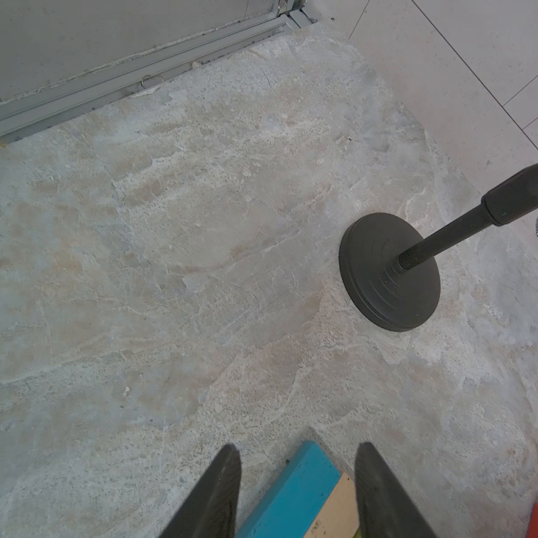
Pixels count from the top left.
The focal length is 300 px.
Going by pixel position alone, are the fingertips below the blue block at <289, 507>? No.
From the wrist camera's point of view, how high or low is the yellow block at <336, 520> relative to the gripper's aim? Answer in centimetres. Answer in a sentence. I'd say 12.7 centimetres down.
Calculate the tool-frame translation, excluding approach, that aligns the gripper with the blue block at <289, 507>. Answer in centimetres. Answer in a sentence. Move 0.6 centimetres left and 11.2 centimetres down.
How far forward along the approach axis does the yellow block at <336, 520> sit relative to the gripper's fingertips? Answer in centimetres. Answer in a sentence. It's 4.5 centimetres.
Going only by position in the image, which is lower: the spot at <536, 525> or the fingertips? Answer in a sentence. In the image, the spot at <536, 525> appears lower than the fingertips.
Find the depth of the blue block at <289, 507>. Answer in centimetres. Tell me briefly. 18.5 centimetres, roughly.
